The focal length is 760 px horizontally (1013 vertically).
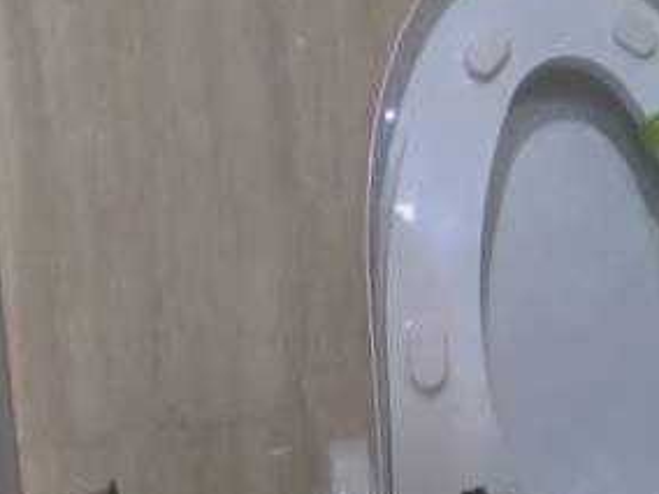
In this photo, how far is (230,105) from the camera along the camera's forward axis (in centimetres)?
90.4

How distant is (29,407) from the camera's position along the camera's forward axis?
0.899m

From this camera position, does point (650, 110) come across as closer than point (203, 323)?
Yes

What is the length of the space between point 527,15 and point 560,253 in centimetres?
16.0

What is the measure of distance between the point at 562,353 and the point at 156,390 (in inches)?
18.97

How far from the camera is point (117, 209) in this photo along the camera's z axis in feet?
2.937

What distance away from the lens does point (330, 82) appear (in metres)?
0.921

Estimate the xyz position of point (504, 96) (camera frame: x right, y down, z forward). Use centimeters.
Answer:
(14.5, -9.5, 65.7)

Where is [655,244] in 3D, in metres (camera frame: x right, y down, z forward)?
(0.283, -0.001, 0.690)

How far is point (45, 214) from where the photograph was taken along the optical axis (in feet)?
2.902

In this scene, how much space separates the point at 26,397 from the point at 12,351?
0.153 feet

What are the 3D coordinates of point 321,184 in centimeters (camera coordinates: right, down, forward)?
(-1.5, -5.6, 92.8)

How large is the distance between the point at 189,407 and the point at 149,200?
19.7cm

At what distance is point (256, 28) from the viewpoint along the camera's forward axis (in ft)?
2.957

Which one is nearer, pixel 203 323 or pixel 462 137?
pixel 462 137

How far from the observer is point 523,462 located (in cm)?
67.0

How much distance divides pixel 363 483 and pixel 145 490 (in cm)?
28.7

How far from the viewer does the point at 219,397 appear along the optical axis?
0.922m

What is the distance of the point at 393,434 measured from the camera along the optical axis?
59.6cm

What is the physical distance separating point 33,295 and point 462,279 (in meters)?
0.542
